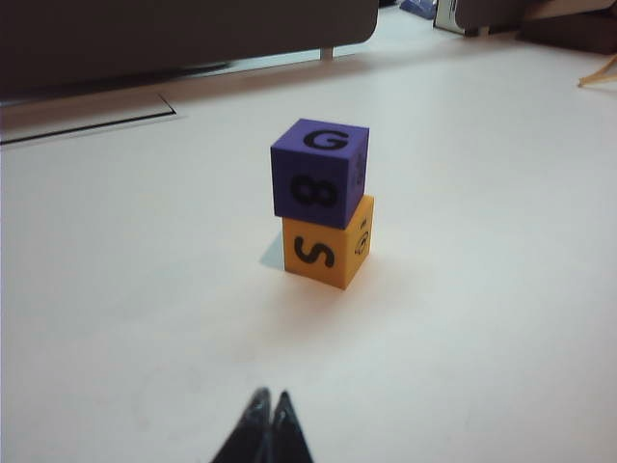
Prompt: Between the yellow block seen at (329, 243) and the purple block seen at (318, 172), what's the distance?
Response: About 5.3 centimeters.

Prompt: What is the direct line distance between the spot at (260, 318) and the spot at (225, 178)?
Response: About 19.8 centimeters.

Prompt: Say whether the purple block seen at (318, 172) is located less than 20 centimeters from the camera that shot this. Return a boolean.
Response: False

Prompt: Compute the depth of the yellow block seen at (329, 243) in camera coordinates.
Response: About 29.8 centimeters.

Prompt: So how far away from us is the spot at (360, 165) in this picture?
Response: About 29.0 centimeters.

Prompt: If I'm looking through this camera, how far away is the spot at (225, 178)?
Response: About 44.5 centimeters.

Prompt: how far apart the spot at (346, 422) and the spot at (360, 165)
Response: About 15.7 centimeters.

